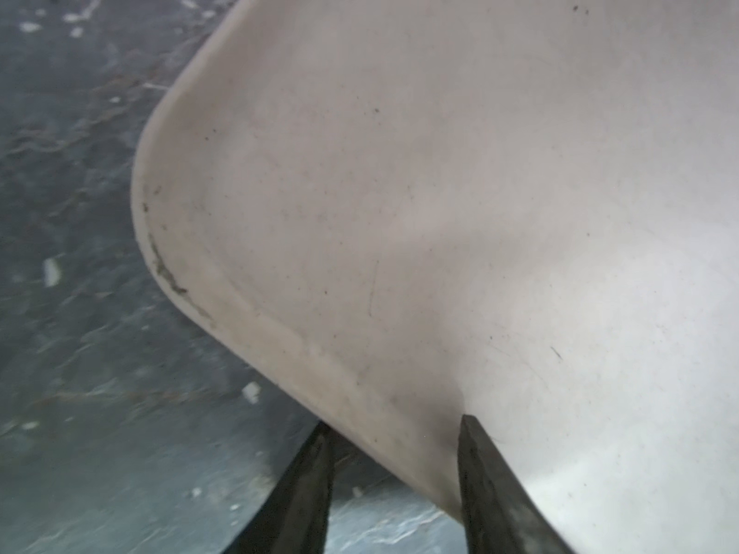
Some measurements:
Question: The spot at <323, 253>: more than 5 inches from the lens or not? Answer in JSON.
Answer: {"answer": false}

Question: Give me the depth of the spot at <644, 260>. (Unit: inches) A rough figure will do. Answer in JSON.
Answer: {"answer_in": 4}

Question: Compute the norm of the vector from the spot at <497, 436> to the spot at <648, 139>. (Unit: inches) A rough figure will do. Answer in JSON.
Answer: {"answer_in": 4}

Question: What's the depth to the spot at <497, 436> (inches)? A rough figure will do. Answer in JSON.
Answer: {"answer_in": 4}

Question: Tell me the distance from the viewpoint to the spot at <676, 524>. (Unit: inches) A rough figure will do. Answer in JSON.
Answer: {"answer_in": 4}

